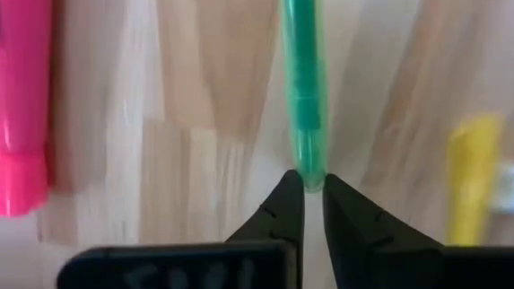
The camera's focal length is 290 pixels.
distance from fingertips to the pink marker @ (22, 96)	0.10 m
fingertips → the green marker @ (303, 78)	0.04 m
